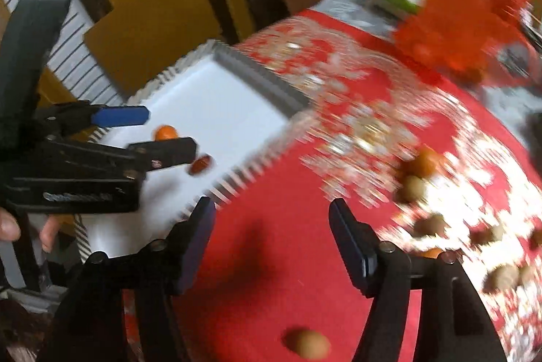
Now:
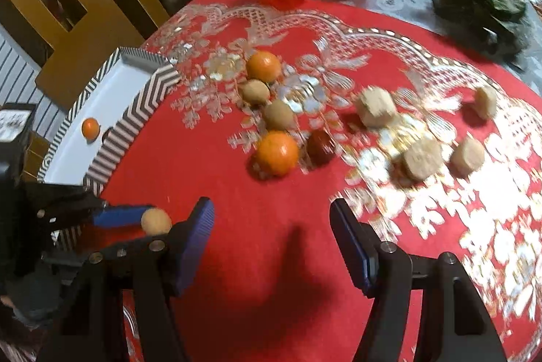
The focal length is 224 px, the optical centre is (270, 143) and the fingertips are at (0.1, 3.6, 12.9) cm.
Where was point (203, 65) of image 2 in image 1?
[344, 120]
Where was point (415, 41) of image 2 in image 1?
[520, 164]
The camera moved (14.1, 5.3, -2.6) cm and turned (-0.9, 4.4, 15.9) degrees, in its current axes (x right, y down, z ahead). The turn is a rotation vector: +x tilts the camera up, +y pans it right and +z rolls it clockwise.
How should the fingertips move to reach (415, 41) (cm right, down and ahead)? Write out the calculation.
Same point in image 1: (520, 164)
Lens distortion: too large to triangulate
Depth ~ 20.0 cm
Right of the camera ~ 16.8 cm
Down from the camera ~ -11.8 cm
From the fingertips = (right, down, depth) - fingertips = (16.8, -11.8, 20.0) - (0.1, 3.6, 12.9) = (16.7, -15.4, 7.1) cm
Between the fingers? no
